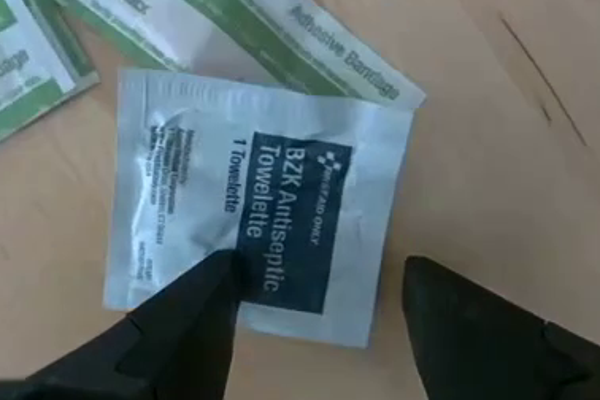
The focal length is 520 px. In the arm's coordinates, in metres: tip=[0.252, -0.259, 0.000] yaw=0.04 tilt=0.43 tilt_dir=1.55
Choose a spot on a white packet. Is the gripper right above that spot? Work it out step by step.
White packet: pixel (259, 165)
Going straight down, the gripper lands at: (329, 284)
Gap right in the image ≈ -0.015 m
Gap up in the image ≈ 0.025 m
Image right, in the arm's axes = (cos(yaw), sin(yaw)) = (cos(0.04), sin(0.04)) = (0.999, 0.040)
Image up, in the arm's axes = (-sin(yaw), cos(yaw)) = (-0.040, 0.999)
Move = gap right × image right + gap up × image up = -0.015 × (0.999, 0.040) + 0.025 × (-0.040, 0.999) = (-0.016, 0.024) m
New position = tip + move = (0.252, -0.259) + (-0.016, 0.024) = (0.236, -0.235) m
Distance to move = √((-0.016)² + 0.024²) = 0.029 m
Lined up (within 0.02 m)? 0.029 ≥ 0.02, so no
